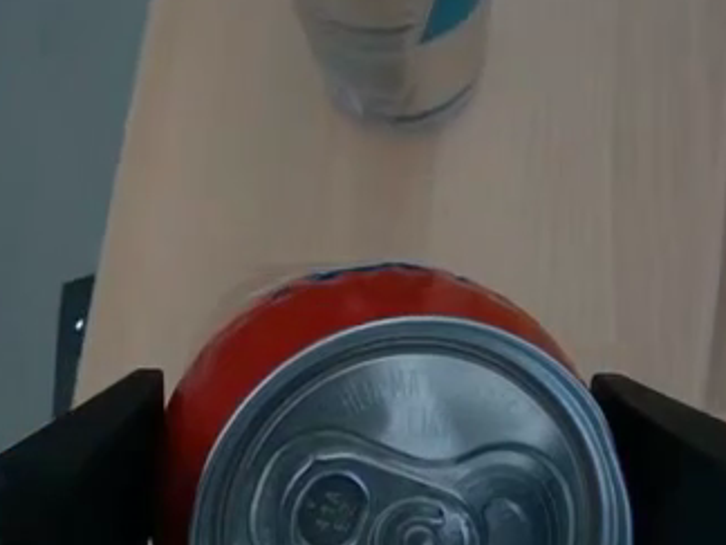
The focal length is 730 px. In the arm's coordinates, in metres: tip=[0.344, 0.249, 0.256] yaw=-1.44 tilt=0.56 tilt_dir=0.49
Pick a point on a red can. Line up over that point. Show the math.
Red can: pixel (337, 301)
Where the gripper would land: (397, 414)
Error right in the picture ≈ -0.005 m
Error up in the picture ≈ 0.014 m
Picture right, in the arm's axes = (cos(yaw), sin(yaw)) = (cos(-1.44), sin(-1.44)) = (0.130, -0.991)
Picture up, in the arm's axes = (-sin(yaw), cos(yaw)) = (0.991, 0.130)
Move = error right × picture right + error up × picture up = -0.005 × (0.130, -0.991) + 0.014 × (0.991, 0.130) = (0.013, 0.007) m
Goal = tip + move = (0.344, 0.249) + (0.013, 0.007) = (0.357, 0.256) m
Distance to move = √(0.013² + 0.007²) = 0.015 m
Lined up already (within 0.02 m)? 0.015 < 0.02, so yes
